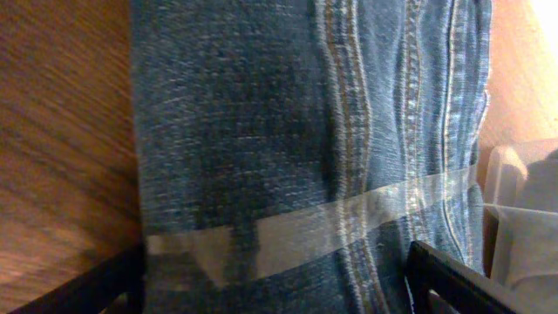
Prompt: Find the distance between the point at (119, 162) and the camera.
A: 0.191 m
B: 0.101 m
Response: B

Prompt: Find the distance between the point at (513, 140) and the camera.
A: 0.684 m
B: 0.313 m
C: 1.497 m
Response: B

Prompt: Find the distance between the point at (540, 112) and the camera.
A: 0.373 m
B: 0.135 m
C: 0.620 m
D: 0.225 m
Response: A

Prompt: Find the distance between the point at (9, 119) and the camera.
A: 0.085 m
B: 0.043 m
C: 0.170 m
Response: A

Prompt: Find the distance between the point at (57, 132) and the camera.
A: 0.347 m
B: 0.092 m
C: 0.047 m
D: 0.178 m
Response: B

Prompt: Find the distance between the point at (110, 38) and the camera.
A: 0.213 m
B: 0.448 m
C: 0.101 m
D: 0.942 m
Response: C

Prompt: What distance is the point at (92, 113) from the camera at?
A: 0.097 m
B: 0.062 m
C: 0.039 m
Response: A

